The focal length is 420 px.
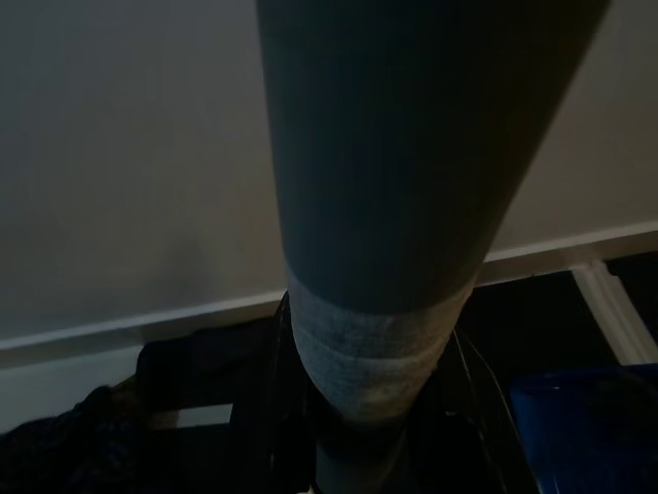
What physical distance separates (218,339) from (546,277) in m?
0.62

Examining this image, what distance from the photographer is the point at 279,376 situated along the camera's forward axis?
2.57 inches

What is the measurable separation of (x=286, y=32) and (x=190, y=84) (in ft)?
1.23

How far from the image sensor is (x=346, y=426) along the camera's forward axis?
0.07 m

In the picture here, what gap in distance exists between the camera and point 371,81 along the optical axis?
0.04 m

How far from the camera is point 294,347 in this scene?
2.79 inches

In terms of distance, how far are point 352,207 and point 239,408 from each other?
0.119 ft

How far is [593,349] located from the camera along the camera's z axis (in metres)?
0.72

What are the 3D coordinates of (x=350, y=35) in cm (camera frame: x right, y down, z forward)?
(0.2, -2.0, 3.9)

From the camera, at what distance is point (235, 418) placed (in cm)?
6.2

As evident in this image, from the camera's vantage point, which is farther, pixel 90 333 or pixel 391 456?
pixel 90 333

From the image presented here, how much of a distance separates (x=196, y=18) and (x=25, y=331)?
28.29 inches

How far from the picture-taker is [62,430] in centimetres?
71.6

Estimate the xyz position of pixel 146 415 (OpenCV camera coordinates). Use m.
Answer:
(-0.327, 0.300, 0.737)

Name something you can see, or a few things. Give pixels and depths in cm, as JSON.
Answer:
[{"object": "thin grey broom handle", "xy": [401, 206], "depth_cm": 4.8}]

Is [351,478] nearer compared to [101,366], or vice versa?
[351,478]

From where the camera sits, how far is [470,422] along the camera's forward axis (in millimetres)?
62

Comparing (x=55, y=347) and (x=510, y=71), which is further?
(x=55, y=347)
